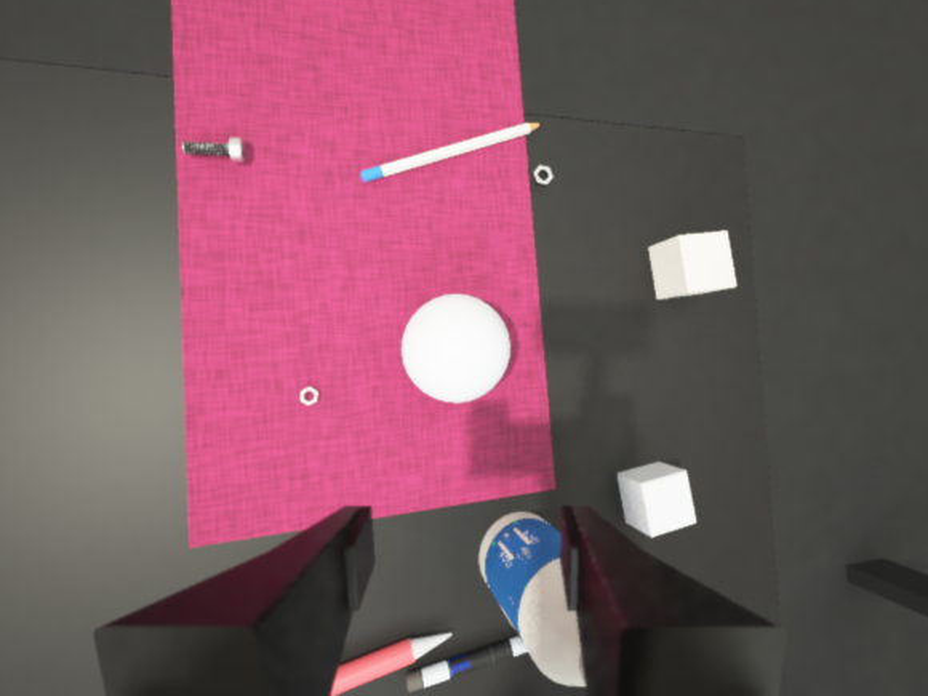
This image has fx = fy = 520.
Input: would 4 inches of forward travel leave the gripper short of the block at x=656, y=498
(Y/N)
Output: Y
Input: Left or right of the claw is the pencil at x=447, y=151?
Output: Left
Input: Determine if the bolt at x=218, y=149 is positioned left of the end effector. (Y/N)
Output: Y
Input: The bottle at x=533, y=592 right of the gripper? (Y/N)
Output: Y
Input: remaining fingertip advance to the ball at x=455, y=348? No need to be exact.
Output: 0.16 metres
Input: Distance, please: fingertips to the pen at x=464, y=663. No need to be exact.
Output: 0.26 metres
